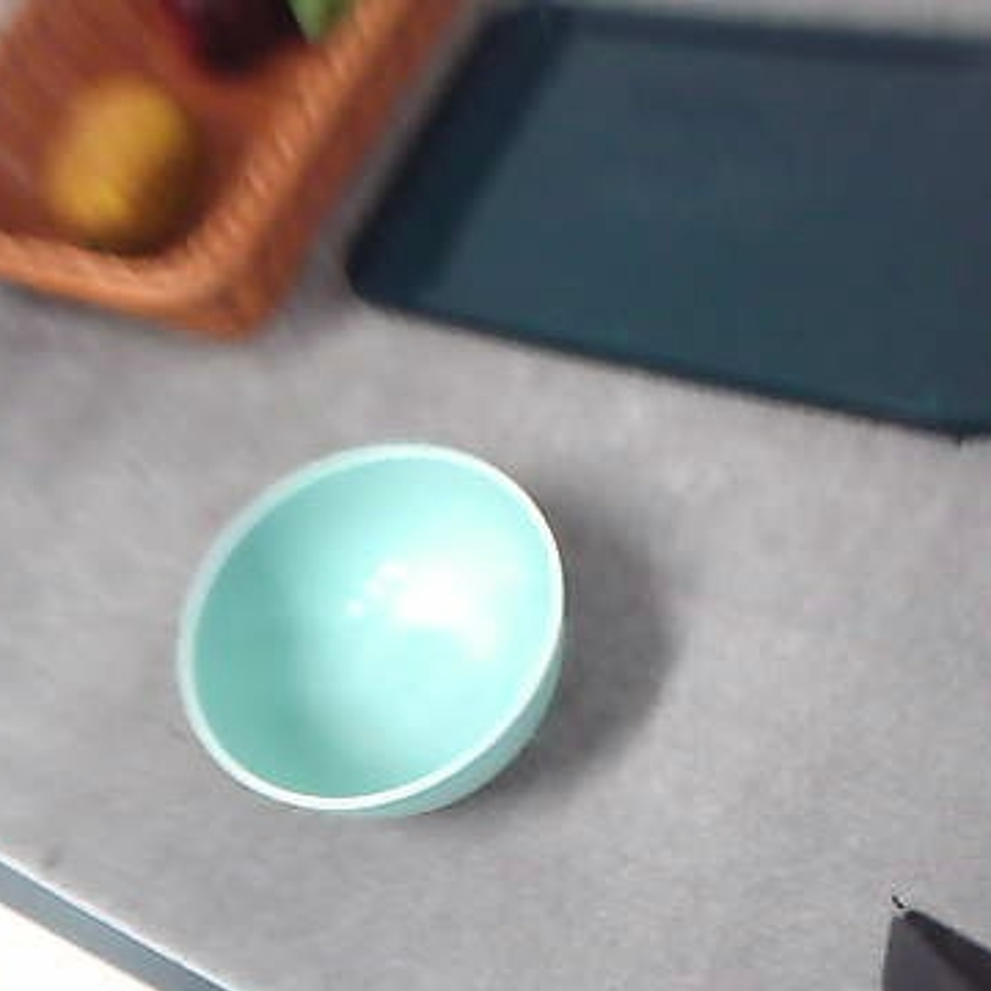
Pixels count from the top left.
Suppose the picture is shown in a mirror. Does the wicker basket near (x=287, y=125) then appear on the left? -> no
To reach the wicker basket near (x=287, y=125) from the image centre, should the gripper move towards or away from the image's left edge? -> towards
